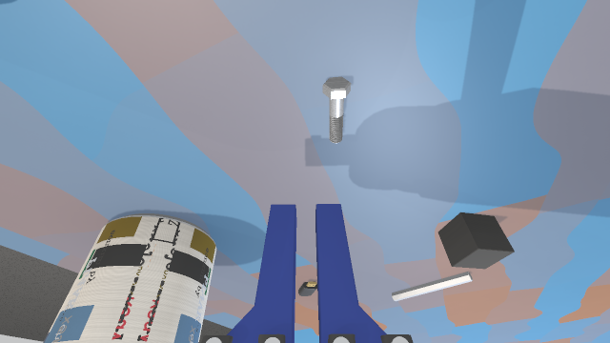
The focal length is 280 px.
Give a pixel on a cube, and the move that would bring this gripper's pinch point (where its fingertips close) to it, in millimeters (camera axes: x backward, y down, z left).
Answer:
(475, 241), offset (-61, 27, -103)

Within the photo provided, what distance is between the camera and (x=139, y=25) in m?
0.092

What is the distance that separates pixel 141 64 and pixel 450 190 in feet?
0.550

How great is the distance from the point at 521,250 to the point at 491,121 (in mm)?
165

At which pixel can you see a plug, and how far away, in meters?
[307, 289], 0.263 meters

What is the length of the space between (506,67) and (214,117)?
11.9cm

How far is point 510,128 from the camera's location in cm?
13.1

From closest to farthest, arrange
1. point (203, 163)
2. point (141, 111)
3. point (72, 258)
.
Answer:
point (141, 111) → point (203, 163) → point (72, 258)

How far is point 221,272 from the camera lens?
242 millimetres

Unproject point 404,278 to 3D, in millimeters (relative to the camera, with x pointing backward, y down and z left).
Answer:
(-269, 104, -97)

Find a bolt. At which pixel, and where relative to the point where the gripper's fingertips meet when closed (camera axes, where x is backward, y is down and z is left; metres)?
(336,96), offset (0.004, -0.044, -0.012)

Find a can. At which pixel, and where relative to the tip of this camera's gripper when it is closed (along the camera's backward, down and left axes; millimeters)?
[140, 284], offset (-34, 42, 84)

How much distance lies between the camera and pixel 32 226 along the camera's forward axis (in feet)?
0.586

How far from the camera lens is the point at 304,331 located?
410 mm

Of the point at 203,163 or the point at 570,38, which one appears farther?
the point at 203,163

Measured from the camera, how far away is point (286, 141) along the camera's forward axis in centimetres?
13.2

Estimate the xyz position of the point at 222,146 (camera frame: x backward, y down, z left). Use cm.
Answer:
(-13.3, -1.2, 4.0)

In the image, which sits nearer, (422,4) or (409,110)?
(422,4)

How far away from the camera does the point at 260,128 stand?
126 mm

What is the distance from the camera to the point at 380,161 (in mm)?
145

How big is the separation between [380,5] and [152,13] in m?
0.074
